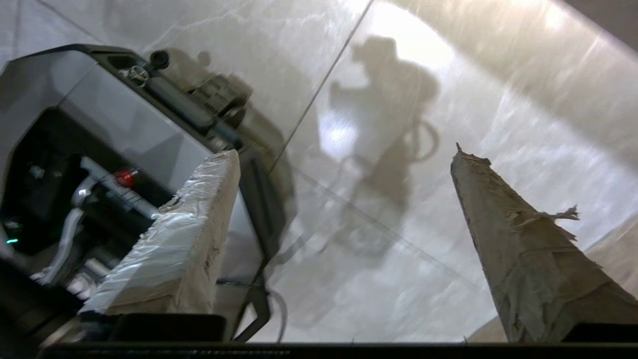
point (227, 20) camera range (millimetres) = 510
deeper of point (444, 67) and point (368, 187) = point (368, 187)
point (155, 107) range from camera (millimetres) = 387
nearer of point (573, 204) and point (529, 26) = point (529, 26)
